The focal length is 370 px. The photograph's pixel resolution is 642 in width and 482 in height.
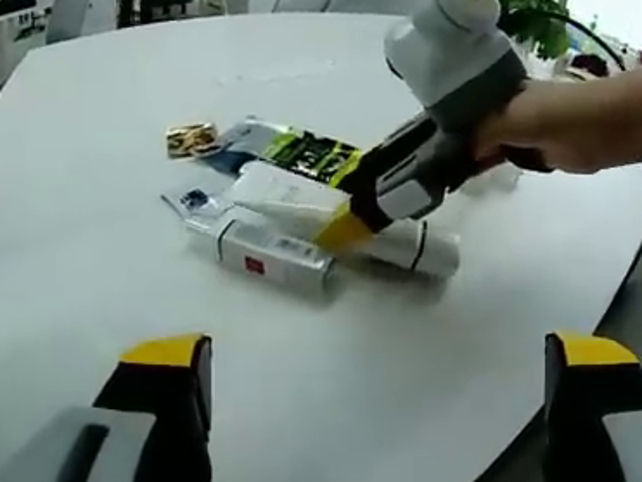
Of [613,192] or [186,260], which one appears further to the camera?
[613,192]

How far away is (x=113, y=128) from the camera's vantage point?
0.418 m

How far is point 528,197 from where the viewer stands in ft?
1.254

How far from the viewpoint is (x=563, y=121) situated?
16.2 cm

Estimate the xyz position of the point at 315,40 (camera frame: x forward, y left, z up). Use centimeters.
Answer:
(79.3, 2.5, 48.1)

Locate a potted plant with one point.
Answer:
(530, 6)

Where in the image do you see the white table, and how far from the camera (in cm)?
[77,227], 29.0 cm

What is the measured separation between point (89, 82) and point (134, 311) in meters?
0.524

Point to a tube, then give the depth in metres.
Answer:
[274,254], 0.260 metres

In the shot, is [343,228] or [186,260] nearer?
[343,228]

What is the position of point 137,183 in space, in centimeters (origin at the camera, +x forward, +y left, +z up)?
(34.4, 19.2, 5.0)

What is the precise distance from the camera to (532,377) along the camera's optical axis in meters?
0.221

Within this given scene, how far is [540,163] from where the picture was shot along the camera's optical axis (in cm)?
20.1

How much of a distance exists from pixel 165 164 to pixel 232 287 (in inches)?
7.29

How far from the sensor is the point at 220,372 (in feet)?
0.721

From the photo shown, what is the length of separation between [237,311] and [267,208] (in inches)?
3.31

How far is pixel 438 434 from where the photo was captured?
195 mm

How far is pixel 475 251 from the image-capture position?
31.5cm

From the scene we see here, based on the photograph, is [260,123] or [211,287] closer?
[211,287]

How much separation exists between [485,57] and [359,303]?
0.617 feet
